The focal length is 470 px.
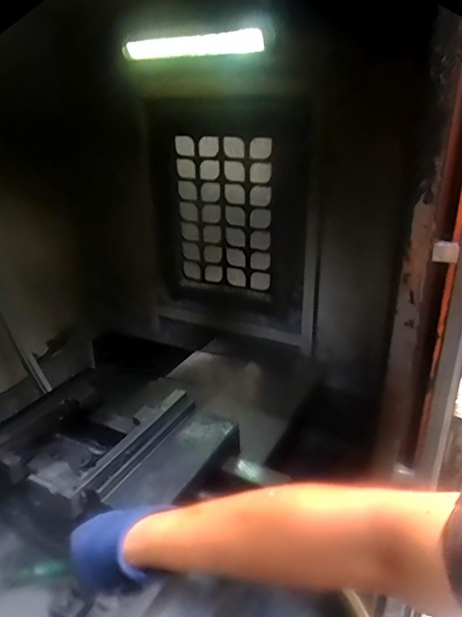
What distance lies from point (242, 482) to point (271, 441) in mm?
523

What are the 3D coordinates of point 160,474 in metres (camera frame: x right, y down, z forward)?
(-0.125, 0.295, 0.843)

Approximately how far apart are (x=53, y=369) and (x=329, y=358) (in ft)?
4.053

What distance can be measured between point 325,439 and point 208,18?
1.417m

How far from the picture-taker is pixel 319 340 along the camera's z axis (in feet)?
5.655

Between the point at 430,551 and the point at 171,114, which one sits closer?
the point at 430,551

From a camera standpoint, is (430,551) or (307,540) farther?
(307,540)

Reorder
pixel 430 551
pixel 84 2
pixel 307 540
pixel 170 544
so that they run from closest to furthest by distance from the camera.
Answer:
pixel 430 551, pixel 307 540, pixel 170 544, pixel 84 2

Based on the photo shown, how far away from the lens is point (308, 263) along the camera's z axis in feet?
5.379

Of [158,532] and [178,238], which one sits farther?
[178,238]

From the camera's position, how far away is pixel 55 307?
215.8cm

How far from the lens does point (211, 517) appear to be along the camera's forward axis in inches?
15.30

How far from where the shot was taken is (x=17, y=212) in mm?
2034

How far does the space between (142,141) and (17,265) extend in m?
0.796

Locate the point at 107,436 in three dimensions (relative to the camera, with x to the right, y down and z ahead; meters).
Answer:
(-0.283, 0.293, 1.085)

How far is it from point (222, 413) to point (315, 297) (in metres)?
0.535

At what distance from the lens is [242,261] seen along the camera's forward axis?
1.842 meters

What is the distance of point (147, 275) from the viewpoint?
6.768ft

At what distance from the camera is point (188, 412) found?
100.0 centimetres

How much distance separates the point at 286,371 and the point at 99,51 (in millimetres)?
1382

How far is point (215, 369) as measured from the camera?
186.8cm

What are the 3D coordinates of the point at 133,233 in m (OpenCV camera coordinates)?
(-0.414, -0.318, 2.019)

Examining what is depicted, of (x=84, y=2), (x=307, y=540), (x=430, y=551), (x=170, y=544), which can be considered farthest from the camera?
(x=84, y=2)
